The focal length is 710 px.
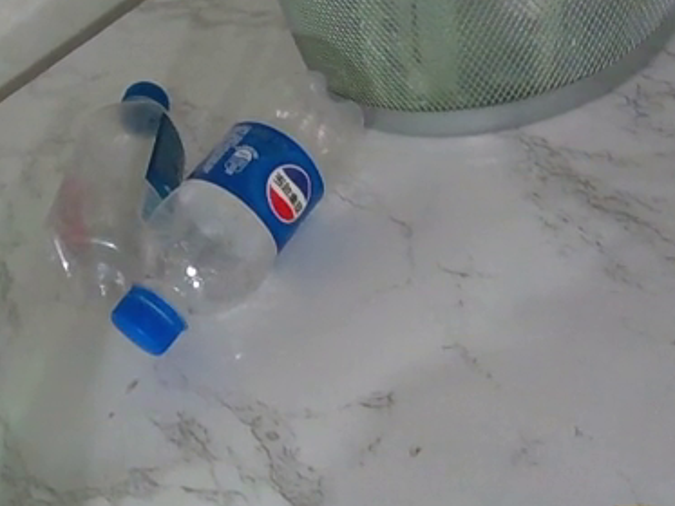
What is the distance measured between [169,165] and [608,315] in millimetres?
230

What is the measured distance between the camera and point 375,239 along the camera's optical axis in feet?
1.138

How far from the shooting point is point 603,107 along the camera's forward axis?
0.372m

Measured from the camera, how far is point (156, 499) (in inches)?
10.80

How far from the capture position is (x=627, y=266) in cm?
30.0

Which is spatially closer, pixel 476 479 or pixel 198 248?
pixel 476 479

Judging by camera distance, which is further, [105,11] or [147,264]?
[105,11]

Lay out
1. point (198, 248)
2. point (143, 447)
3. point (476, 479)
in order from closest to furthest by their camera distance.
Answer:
point (476, 479)
point (143, 447)
point (198, 248)

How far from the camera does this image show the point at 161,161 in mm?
376

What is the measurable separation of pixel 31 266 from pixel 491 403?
0.902 ft

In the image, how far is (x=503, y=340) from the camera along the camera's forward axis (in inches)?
11.41

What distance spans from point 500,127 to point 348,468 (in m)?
0.199

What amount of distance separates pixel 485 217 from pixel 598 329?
0.078 metres

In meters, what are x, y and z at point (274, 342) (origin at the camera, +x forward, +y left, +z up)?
(0.317, 0.029, -0.040)

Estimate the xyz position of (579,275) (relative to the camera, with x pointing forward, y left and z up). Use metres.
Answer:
(0.303, -0.097, -0.009)

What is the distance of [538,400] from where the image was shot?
26.8 cm

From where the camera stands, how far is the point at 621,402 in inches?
10.25

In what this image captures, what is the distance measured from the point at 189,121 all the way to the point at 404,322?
0.236 meters

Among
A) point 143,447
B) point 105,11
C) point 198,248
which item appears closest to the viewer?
point 143,447

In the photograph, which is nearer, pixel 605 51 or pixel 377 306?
pixel 377 306

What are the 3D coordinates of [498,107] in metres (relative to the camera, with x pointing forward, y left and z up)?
(0.369, -0.079, 0.072)

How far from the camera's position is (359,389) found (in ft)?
0.948

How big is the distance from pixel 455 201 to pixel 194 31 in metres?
0.312
